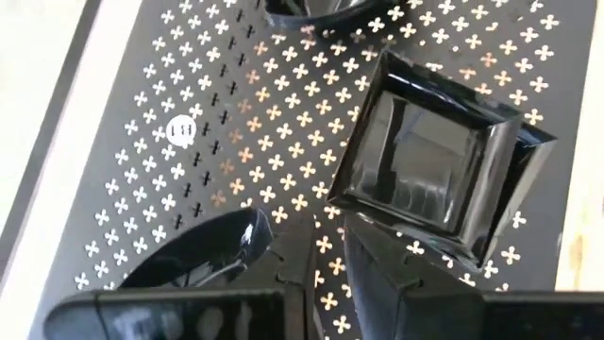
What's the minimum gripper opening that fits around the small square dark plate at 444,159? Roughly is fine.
8 cm or so.

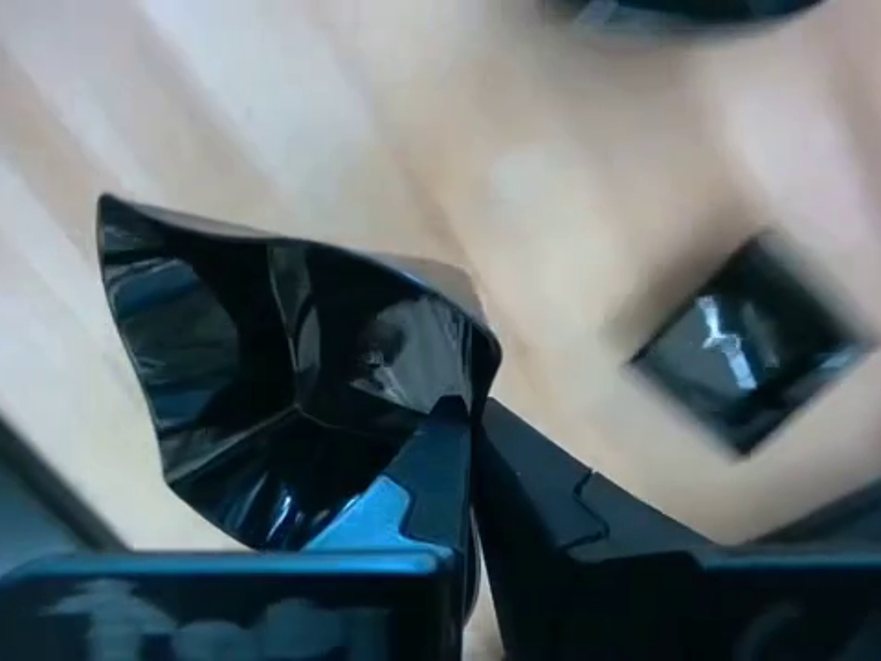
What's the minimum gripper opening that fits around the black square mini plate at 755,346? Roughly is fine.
5 cm or so.

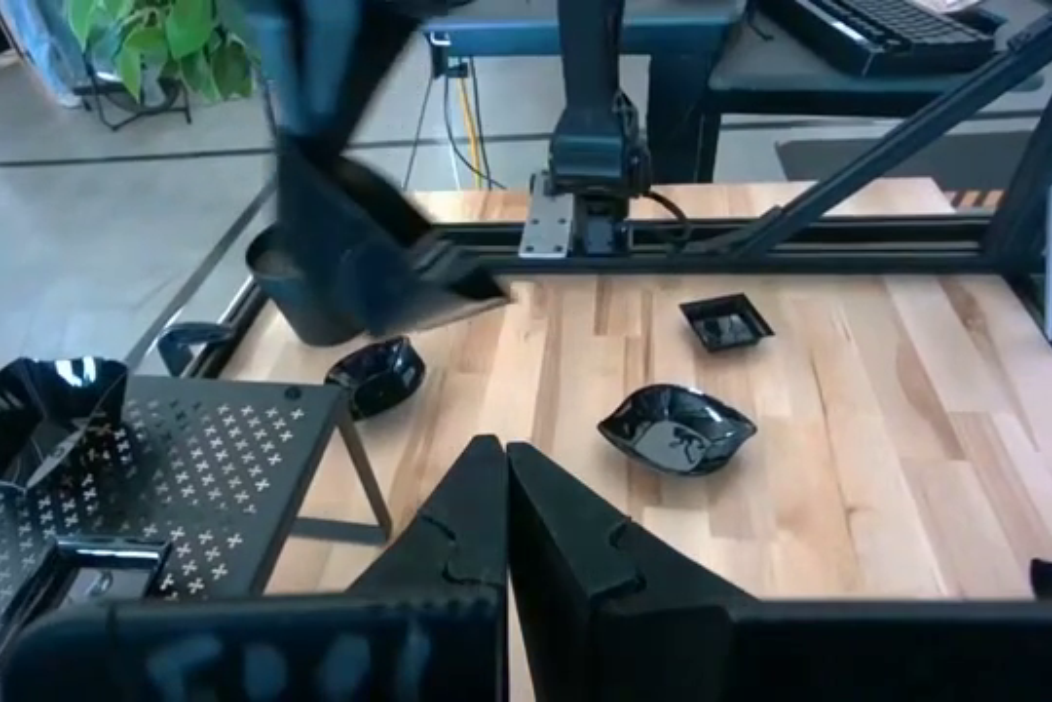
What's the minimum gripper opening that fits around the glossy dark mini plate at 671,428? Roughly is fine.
8 cm or so.

